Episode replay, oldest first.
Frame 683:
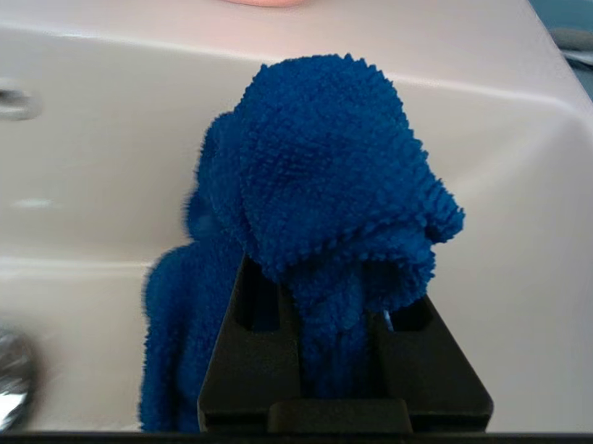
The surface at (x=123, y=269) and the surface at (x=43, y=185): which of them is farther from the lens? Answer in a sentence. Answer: Between the surface at (x=123, y=269) and the surface at (x=43, y=185), the one lying at greater depth is the surface at (x=123, y=269).
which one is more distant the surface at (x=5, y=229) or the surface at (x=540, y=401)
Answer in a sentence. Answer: When the surface at (x=5, y=229) and the surface at (x=540, y=401) are compared by camera distance, the farther is the surface at (x=5, y=229).
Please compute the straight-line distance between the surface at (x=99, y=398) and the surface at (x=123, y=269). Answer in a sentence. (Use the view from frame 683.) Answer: The distance from the surface at (x=99, y=398) to the surface at (x=123, y=269) is 0.075 m.
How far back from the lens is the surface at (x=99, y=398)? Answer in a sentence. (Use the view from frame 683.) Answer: The surface at (x=99, y=398) sits 0.210 m from the camera.
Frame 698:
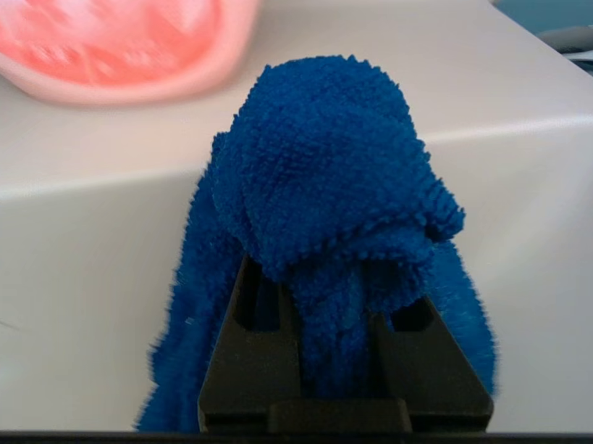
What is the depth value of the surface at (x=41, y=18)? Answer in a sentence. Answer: The depth of the surface at (x=41, y=18) is 0.118 m.
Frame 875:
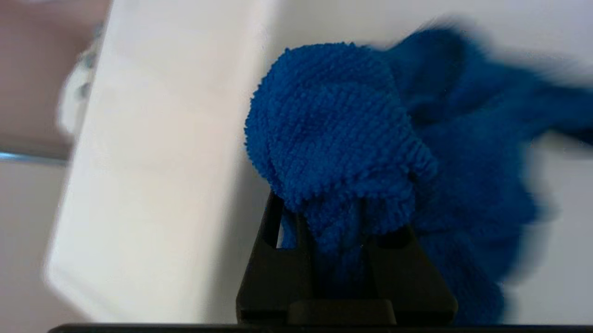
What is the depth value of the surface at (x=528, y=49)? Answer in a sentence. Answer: Seen from the camera, the surface at (x=528, y=49) lies at a depth of 0.176 m.
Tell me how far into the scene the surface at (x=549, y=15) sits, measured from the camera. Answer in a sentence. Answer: The range from the camera to the surface at (x=549, y=15) is 0.174 m.
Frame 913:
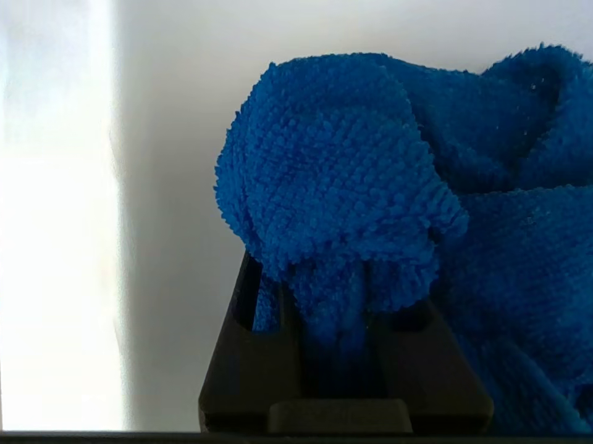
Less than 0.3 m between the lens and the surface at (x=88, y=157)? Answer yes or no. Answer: yes
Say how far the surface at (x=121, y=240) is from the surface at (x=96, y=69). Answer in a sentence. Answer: The segment joining the surface at (x=121, y=240) and the surface at (x=96, y=69) has a length of 0.103 m.
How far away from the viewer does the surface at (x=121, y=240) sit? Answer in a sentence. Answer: Seen from the camera, the surface at (x=121, y=240) lies at a depth of 0.226 m.
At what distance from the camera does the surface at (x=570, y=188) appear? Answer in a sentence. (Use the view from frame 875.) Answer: The camera sees the surface at (x=570, y=188) at a depth of 0.165 m.
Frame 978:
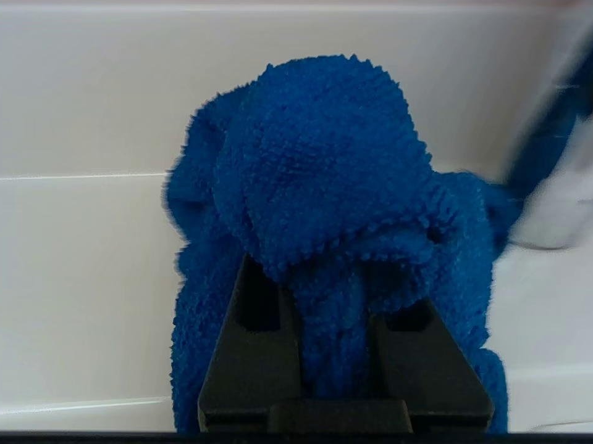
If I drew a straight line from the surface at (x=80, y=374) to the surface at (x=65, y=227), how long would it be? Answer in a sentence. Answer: The 3D distance between the surface at (x=80, y=374) and the surface at (x=65, y=227) comes to 0.083 m.
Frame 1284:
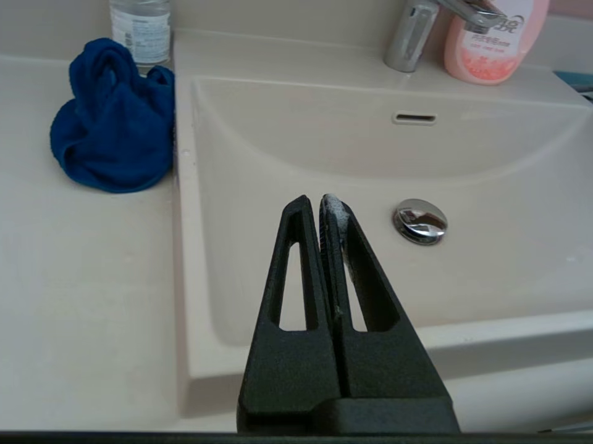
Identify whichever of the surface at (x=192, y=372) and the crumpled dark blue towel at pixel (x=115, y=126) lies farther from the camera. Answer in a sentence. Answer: Ranking the surface at (x=192, y=372) and the crumpled dark blue towel at pixel (x=115, y=126) by depth, the farther comes out as the crumpled dark blue towel at pixel (x=115, y=126).
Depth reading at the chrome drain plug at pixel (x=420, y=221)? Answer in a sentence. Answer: The chrome drain plug at pixel (x=420, y=221) has a depth from the camera of 0.509 m.
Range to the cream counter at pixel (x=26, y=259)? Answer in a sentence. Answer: Judging by eye, the cream counter at pixel (x=26, y=259) is 0.303 m from the camera.
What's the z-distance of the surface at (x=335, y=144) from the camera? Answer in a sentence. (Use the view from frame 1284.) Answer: The surface at (x=335, y=144) lies at roughly 0.522 m from the camera.
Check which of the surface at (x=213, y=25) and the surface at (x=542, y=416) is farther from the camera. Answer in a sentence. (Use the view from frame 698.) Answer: Of the surface at (x=213, y=25) and the surface at (x=542, y=416), the camera is farther from the surface at (x=542, y=416).
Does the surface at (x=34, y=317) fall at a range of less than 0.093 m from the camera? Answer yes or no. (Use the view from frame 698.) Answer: no
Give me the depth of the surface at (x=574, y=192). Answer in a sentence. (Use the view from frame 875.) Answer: Along the camera's viewing axis, the surface at (x=574, y=192) is 0.165 m out.
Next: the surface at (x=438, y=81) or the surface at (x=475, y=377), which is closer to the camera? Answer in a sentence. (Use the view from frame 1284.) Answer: Checking the surface at (x=438, y=81) against the surface at (x=475, y=377), the one with less depth is the surface at (x=475, y=377).
